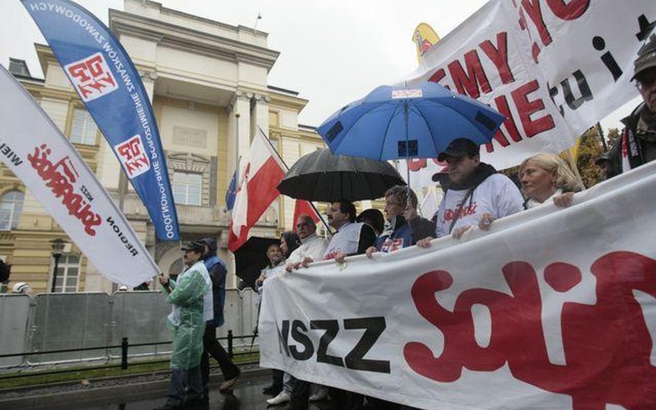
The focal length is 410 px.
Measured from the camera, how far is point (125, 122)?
475cm

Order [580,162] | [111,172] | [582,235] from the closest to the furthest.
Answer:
1. [582,235]
2. [580,162]
3. [111,172]

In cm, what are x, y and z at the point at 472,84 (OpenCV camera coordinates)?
(159, -132, 449)

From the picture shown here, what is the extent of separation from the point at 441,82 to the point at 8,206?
24.8 m

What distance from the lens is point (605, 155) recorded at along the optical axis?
11.0 ft

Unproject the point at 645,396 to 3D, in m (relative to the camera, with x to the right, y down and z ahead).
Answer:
(1.33, 0.81, 1.73)

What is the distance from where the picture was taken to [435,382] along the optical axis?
8.23 feet

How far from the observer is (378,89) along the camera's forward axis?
3568 millimetres

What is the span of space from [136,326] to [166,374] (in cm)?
285

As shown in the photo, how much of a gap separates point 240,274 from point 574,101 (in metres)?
5.39

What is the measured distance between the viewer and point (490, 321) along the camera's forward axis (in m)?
2.31

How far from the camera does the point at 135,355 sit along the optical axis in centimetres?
877

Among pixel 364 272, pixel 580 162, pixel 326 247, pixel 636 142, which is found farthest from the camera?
pixel 580 162

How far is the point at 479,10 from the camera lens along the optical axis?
4.31 metres

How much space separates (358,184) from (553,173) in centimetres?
295

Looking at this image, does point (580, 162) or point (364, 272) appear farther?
point (580, 162)

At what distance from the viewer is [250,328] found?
1064 cm

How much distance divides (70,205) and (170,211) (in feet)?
3.62

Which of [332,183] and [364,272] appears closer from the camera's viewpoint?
[364,272]

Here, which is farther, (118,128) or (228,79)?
(228,79)

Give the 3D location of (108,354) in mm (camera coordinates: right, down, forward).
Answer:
(-4542, 3100, 8516)

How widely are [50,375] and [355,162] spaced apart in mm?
6185

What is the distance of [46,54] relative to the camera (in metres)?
23.0
